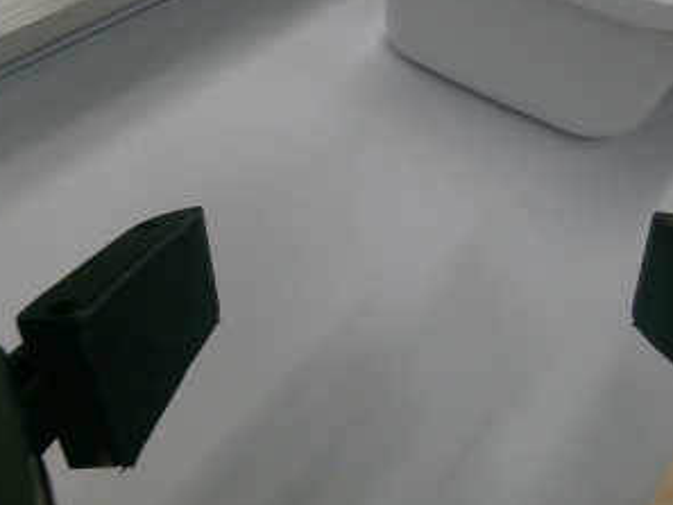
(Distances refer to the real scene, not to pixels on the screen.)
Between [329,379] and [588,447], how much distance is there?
0.073 meters

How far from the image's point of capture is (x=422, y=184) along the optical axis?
0.571 ft

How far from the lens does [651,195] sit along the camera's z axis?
0.561 feet

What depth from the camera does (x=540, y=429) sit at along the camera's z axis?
5.15 inches

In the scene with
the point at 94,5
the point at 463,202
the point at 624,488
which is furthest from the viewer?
the point at 94,5

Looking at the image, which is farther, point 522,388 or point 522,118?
point 522,118

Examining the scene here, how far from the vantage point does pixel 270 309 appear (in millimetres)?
151

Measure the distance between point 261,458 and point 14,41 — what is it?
0.587 feet

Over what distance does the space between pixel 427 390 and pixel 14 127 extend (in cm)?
17.3

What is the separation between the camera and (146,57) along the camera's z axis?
8.20 inches

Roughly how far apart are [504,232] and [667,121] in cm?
9.8

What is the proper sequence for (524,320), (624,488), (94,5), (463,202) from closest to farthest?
1. (624,488)
2. (524,320)
3. (463,202)
4. (94,5)

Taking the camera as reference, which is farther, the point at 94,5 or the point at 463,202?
the point at 94,5

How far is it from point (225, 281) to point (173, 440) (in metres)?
0.047

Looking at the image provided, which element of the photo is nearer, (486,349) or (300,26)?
(486,349)

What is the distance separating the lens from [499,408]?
0.134 m

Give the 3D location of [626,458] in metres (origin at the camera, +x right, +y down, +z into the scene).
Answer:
(0.079, 0.056, 0.126)

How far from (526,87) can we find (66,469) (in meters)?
0.188

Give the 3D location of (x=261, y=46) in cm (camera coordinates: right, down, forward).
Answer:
(-3.1, -8.8, 21.2)

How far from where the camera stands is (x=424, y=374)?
139 millimetres

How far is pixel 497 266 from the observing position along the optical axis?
157 millimetres

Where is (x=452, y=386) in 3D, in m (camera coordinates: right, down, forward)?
(0.033, 0.038, 0.137)

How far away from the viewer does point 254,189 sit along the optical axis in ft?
0.570
